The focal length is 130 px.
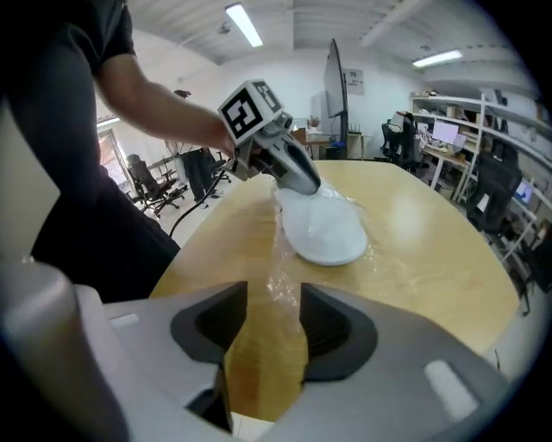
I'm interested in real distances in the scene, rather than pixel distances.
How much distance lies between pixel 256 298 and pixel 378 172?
487mm

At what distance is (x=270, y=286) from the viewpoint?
12.7cm

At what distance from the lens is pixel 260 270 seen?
144 millimetres

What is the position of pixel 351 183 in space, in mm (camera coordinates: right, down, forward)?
(195, -90, 300)

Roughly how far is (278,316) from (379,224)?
19.6 centimetres

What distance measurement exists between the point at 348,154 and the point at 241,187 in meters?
2.979

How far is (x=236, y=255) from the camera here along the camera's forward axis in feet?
0.551

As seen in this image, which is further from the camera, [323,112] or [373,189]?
[323,112]

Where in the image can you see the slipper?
(324, 227)

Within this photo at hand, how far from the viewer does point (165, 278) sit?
14.4 centimetres

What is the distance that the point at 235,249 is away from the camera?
17.6cm

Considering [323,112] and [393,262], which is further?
[323,112]

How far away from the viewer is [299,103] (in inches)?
85.21

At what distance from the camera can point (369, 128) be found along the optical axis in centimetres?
212.4

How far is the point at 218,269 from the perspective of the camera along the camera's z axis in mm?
151

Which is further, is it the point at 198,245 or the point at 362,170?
the point at 362,170

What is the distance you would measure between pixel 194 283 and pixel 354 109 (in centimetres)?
342.2

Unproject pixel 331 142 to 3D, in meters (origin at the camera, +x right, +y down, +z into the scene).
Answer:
(0.767, -1.046, 1.548)
